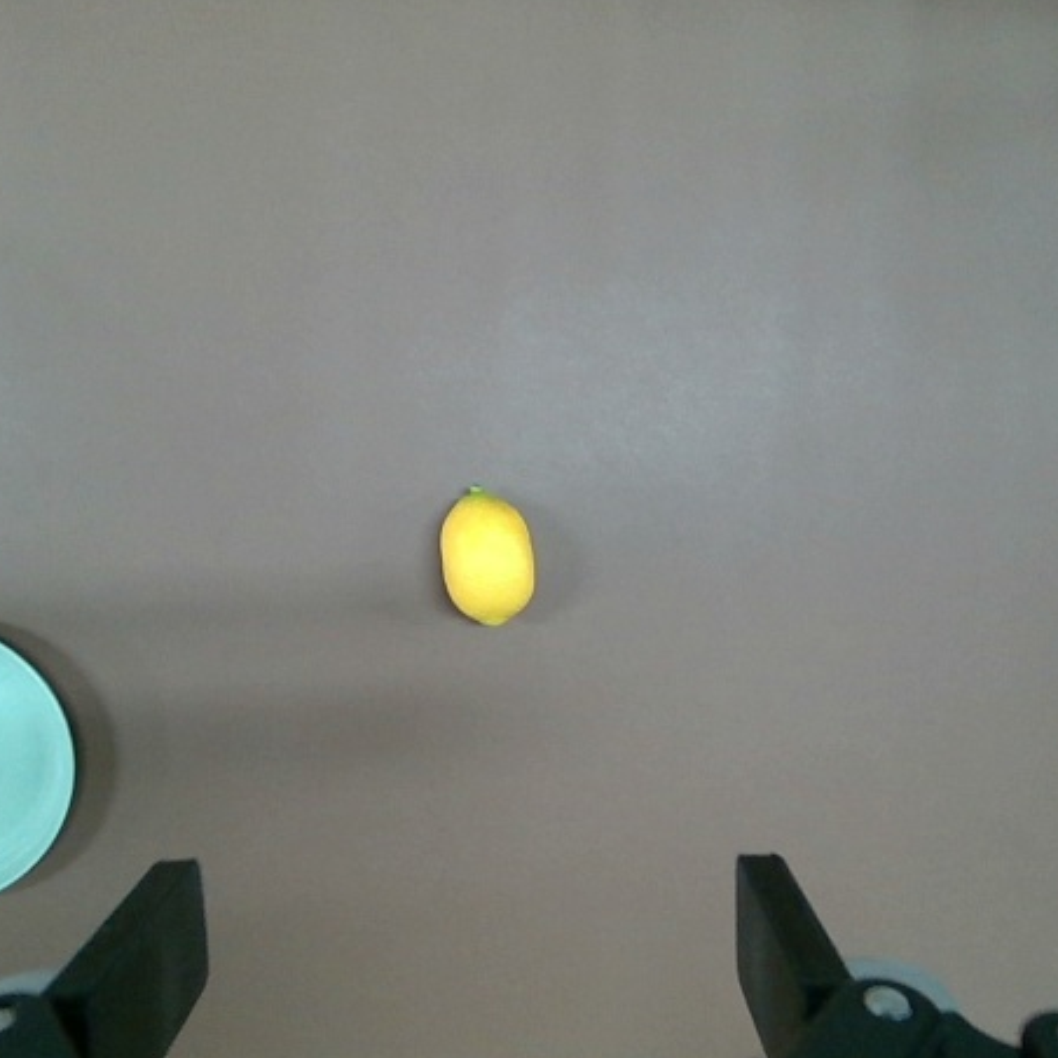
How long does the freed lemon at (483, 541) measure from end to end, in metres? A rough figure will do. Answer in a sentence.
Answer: A ruler laid along the freed lemon at (483, 541) would read about 0.09 m.
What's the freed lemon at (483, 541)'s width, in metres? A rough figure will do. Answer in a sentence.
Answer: The width across the freed lemon at (483, 541) works out to 0.06 m.
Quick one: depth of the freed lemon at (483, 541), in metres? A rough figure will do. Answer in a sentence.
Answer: The camera sees the freed lemon at (483, 541) at a depth of 0.57 m.
